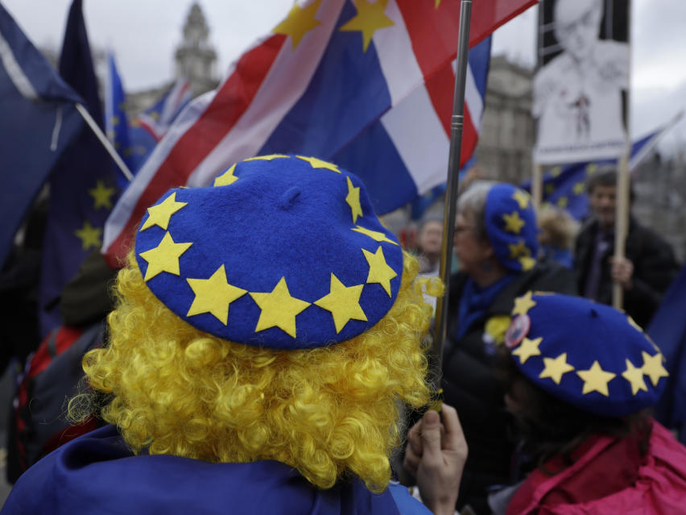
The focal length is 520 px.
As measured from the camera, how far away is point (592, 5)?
11.1 ft

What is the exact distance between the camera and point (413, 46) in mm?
1764

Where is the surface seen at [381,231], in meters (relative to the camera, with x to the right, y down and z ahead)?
(0.08, -0.05, 1.10)

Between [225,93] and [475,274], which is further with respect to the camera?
[475,274]

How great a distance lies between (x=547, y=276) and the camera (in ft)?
7.94

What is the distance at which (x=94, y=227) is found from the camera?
9.91 feet

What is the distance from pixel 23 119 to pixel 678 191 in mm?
17133

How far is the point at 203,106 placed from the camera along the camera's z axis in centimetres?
217

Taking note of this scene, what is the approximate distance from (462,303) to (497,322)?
348 mm

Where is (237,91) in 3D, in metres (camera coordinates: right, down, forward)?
(-0.43, -0.68, 2.13)

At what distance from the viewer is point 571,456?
1.49m

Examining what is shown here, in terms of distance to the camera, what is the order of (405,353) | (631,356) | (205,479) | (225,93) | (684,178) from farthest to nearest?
(684,178), (225,93), (631,356), (405,353), (205,479)

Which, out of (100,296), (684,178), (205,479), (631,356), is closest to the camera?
(205,479)

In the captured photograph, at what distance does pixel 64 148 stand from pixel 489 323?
87.3 inches

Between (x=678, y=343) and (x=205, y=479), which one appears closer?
(x=205, y=479)

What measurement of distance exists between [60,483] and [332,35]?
1.74 metres

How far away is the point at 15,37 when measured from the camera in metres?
2.55

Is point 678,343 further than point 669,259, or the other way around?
point 669,259

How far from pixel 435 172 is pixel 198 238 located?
5.23 ft

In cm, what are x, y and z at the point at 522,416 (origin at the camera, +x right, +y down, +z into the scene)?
(57, 51, 165)

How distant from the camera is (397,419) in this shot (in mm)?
1007

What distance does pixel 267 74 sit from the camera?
2.09 m

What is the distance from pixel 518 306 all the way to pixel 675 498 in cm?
68
